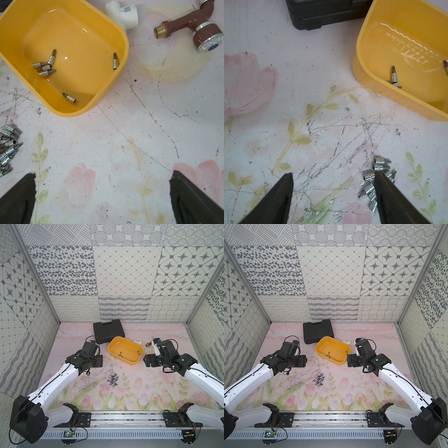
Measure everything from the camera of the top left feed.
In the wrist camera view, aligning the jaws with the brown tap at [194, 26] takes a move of 16 centimetres right and 8 centimetres up.
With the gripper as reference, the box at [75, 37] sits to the left.
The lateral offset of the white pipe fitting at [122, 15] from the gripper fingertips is 4 centimetres right.
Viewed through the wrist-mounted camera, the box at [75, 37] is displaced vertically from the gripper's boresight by 6 centimetres up.
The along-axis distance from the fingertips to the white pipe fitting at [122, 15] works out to 23 centimetres.
